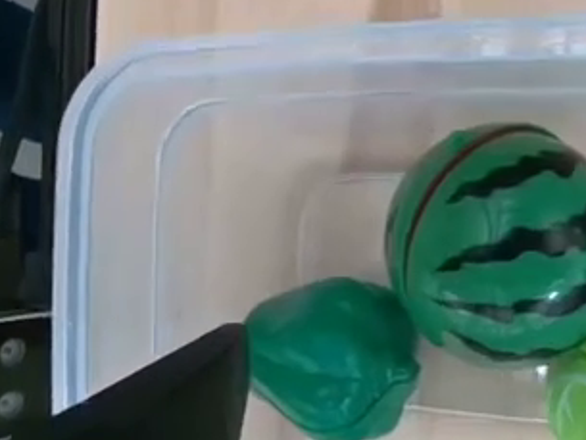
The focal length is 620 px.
(1) Estimate depth: the striped watermelon @ <506, 269>. Round it.
Solution: 13 cm.
(2) Estimate depth: the spot at <122, 64>. Round it.
Solution: 14 cm.
(3) Estimate depth: the spot at <85, 373>. Round it.
Solution: 15 cm.
